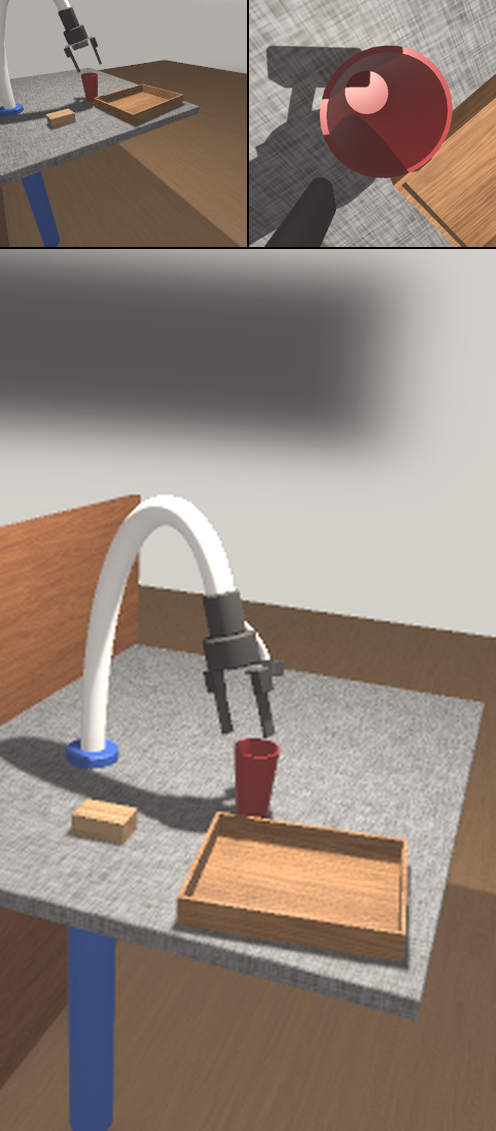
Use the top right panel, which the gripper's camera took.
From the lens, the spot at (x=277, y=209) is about 23.5 cm away.
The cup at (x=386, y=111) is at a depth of 20.2 cm.
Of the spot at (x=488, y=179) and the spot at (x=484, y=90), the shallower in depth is the spot at (x=484, y=90).
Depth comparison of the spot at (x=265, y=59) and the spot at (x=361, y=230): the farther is the spot at (x=361, y=230).
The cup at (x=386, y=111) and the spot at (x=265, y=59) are 11.5 cm apart.
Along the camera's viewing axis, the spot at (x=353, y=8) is 19.4 cm out.
